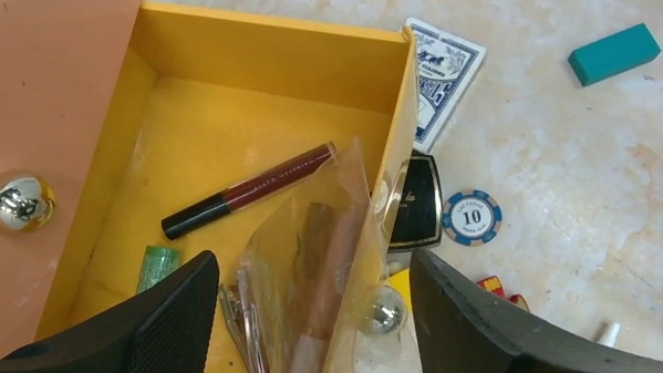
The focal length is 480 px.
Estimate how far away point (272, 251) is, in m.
0.250
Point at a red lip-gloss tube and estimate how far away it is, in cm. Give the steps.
Location: (218, 205)
Edge pixels: (164, 231), (335, 151)
Span in the image = √((335 − 164)² + (231 − 151)²) = 189 px
Physical span ≈ 10.3 cm
Depth = focal length × physical span / span in the image = 480 × 10.3 / 189 = 26.2 cm
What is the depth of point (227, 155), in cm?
27.7
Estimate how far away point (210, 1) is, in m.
0.431
